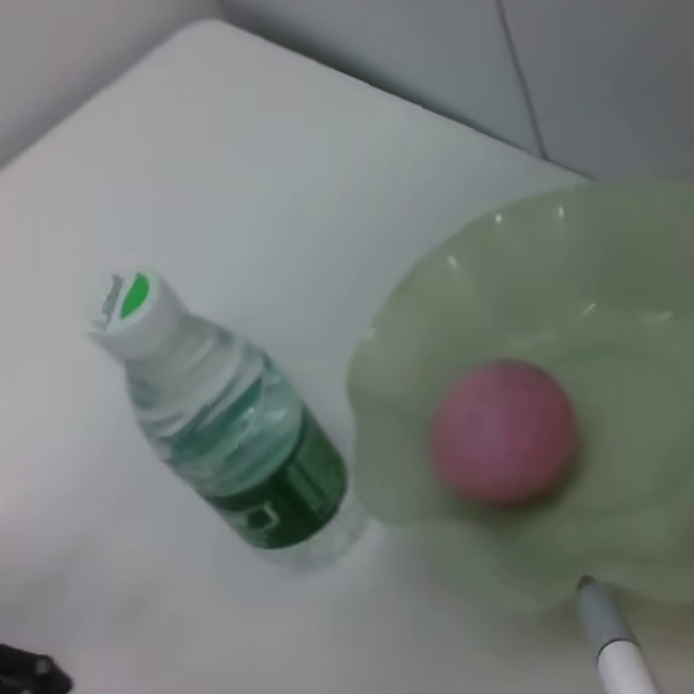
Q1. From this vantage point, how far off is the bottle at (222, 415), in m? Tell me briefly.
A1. The z-distance from the camera to the bottle at (222, 415) is 0.381 metres.

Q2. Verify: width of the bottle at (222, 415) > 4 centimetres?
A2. Yes.

